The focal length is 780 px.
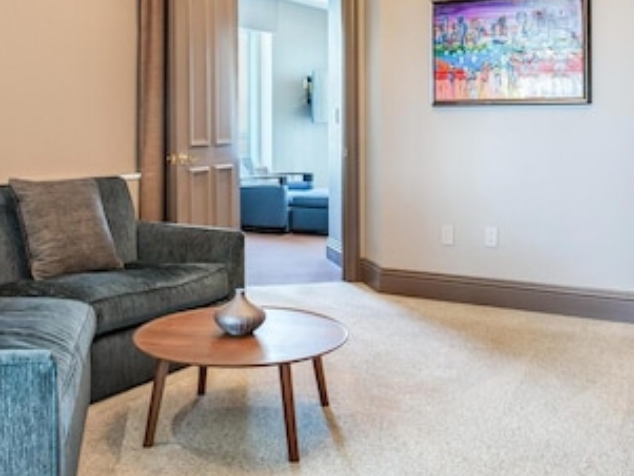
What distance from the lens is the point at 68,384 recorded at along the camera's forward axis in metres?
2.18

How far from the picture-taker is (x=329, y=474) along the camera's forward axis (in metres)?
2.46

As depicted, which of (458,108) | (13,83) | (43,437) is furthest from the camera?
(458,108)

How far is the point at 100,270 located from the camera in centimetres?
345

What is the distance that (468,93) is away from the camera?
451cm

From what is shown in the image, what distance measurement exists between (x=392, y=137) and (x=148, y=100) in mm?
1525

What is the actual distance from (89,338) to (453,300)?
255 centimetres

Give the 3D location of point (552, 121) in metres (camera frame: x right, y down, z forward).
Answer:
(1.32, -0.66, 4.33)

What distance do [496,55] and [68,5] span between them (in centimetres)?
237

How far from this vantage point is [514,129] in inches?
175

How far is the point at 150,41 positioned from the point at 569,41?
2.33m

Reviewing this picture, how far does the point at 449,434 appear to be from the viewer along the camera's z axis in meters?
2.76

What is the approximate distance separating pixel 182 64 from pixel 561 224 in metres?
2.29

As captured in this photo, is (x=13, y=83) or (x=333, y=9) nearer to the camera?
(x=13, y=83)

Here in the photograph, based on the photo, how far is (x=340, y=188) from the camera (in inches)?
221

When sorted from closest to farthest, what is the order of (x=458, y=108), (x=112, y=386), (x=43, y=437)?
(x=43, y=437) → (x=112, y=386) → (x=458, y=108)

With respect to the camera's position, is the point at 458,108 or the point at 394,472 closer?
the point at 394,472

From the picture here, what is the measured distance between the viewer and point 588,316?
14.2 ft

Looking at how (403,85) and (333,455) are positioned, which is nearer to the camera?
(333,455)

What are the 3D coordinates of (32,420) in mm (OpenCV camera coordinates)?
(-619, 391, 1749)

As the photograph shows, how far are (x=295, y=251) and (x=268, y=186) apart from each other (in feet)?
4.63

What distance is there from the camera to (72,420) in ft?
7.08

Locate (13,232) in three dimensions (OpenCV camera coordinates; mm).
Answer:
(-1309, -29, 3374)
